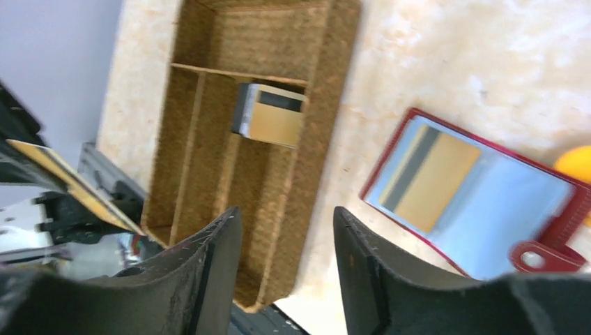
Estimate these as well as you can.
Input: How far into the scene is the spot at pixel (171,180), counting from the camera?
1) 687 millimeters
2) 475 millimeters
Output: 2)
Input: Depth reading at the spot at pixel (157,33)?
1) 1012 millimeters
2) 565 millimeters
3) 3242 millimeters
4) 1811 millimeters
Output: 2)
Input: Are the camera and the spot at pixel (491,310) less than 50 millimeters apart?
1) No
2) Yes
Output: 2)
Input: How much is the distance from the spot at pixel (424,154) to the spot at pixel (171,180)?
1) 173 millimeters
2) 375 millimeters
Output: 2)
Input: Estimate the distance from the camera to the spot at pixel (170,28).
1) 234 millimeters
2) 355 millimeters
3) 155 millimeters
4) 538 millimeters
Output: 4)
